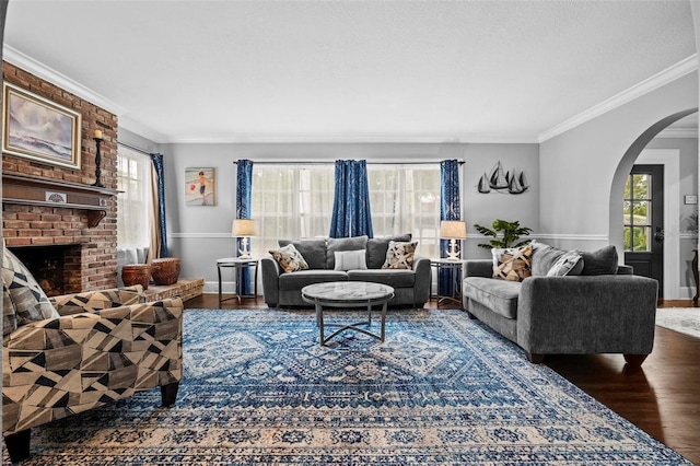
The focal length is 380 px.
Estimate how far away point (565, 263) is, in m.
2.94
